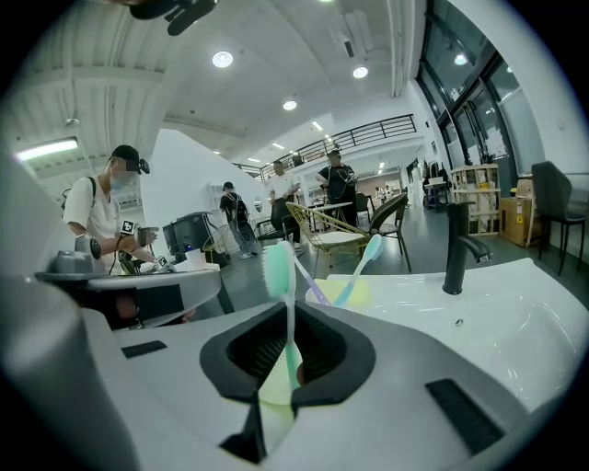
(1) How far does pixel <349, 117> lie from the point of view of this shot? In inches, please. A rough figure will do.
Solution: 176
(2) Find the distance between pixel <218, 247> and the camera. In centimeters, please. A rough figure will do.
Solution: 225
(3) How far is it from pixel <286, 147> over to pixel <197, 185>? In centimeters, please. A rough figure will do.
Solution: 574
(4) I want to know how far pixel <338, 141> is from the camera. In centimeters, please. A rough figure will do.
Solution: 511
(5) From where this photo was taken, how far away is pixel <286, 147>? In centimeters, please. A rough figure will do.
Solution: 701
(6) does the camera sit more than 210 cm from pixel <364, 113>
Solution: Yes.
